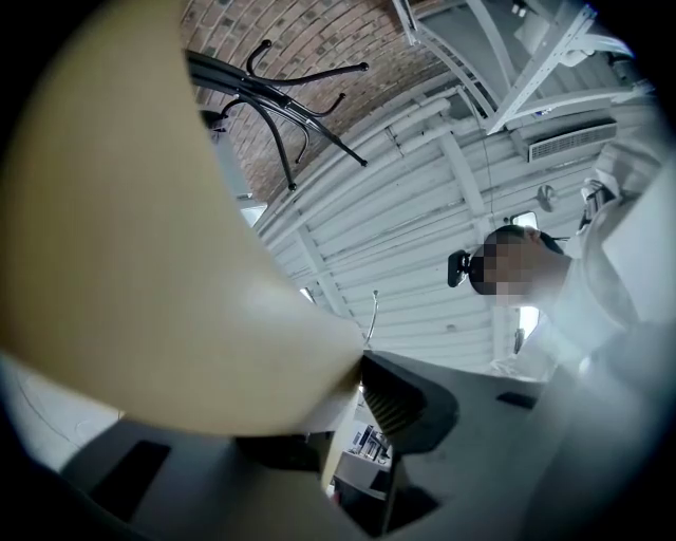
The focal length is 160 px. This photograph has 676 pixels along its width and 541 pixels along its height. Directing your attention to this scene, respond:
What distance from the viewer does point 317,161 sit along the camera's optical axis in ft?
4.647

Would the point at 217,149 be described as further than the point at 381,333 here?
No

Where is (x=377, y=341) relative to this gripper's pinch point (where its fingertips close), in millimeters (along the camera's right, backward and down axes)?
(628, -2474, 1136)

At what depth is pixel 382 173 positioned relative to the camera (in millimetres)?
1490

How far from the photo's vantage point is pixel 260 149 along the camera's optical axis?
2.948ft

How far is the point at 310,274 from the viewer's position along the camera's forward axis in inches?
104.83

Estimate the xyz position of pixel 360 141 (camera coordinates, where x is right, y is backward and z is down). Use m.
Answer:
(0.161, -1.065, -1.063)

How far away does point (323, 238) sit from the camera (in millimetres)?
2226

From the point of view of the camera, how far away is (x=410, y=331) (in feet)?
7.067

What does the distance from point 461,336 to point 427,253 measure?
1.281m

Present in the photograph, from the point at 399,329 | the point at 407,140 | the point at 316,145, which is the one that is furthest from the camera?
the point at 399,329

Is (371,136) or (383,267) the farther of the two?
(383,267)

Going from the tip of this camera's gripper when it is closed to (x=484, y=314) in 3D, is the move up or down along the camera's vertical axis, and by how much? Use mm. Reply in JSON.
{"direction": "down", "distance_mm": 447}

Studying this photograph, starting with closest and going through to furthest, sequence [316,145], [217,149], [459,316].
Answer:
[217,149], [316,145], [459,316]

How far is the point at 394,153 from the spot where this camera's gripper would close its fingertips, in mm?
1385

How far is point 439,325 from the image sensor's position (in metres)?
1.884

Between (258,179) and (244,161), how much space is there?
32.5cm

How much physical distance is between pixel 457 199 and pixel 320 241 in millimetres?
1764

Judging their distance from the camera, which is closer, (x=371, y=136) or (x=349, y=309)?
(x=371, y=136)

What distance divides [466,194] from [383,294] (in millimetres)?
1495

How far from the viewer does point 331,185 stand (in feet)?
4.806

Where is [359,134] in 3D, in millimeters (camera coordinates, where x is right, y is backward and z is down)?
(164, -1120, -1194)

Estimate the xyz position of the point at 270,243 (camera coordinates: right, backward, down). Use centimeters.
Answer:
(-102.3, -221.1, -43.1)

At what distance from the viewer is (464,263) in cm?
36.7

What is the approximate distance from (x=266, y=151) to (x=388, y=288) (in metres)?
1.957

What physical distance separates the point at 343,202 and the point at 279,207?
31.50 inches

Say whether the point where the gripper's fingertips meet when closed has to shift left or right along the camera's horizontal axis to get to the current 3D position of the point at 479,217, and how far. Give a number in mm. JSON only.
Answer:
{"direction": "right", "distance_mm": 1142}
